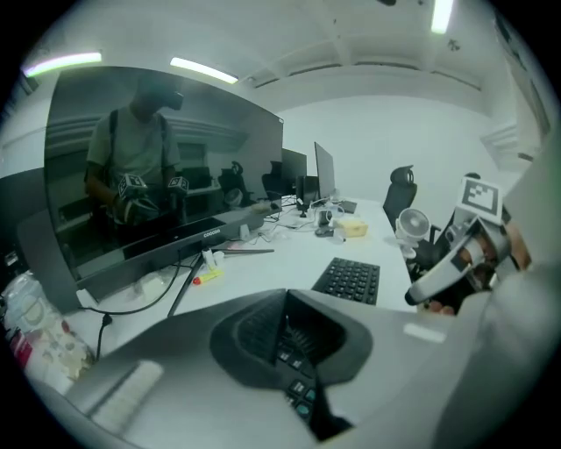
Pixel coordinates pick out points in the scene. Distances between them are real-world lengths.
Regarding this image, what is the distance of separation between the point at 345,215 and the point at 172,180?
0.88 metres

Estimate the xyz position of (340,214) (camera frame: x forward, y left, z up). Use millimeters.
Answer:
(810, -365, 64)

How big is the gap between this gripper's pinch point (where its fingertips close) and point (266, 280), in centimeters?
21.4

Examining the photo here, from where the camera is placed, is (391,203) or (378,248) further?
(391,203)

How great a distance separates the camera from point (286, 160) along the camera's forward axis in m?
0.95

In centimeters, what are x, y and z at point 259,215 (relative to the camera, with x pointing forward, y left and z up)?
(44.1, 8.1, 3.1)

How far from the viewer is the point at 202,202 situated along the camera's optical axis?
0.26 m

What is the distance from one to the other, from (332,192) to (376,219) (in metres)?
0.56

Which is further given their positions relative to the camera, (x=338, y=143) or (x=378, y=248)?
(x=338, y=143)

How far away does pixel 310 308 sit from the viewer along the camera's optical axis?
0.07 metres

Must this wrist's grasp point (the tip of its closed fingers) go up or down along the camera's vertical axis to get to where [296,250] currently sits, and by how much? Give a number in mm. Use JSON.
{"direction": "down", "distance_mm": 34}

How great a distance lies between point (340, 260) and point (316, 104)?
300.1 cm

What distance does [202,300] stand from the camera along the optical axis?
0.23 m

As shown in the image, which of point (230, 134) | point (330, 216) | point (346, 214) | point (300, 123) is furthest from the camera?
point (300, 123)

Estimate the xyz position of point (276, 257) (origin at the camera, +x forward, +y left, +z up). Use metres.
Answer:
(0.396, 0.022, -0.101)

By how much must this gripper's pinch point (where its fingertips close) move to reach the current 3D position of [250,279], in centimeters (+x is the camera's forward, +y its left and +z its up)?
(19.2, 8.9, -8.1)

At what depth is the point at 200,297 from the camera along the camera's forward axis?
0.23 m

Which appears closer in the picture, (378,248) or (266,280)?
(266,280)

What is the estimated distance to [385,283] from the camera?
26.2 cm

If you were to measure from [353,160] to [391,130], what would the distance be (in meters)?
0.85

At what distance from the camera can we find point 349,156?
2.01 metres

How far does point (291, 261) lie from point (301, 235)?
19.1 centimetres

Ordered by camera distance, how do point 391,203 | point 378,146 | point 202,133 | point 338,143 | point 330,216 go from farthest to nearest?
point 338,143 > point 378,146 > point 391,203 > point 330,216 > point 202,133

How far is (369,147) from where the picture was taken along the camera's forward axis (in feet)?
5.87

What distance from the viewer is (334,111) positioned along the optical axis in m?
1.91

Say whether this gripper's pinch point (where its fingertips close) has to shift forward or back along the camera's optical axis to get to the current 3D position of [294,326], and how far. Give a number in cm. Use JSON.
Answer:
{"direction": "back", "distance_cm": 1.9}

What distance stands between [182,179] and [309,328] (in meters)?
0.30
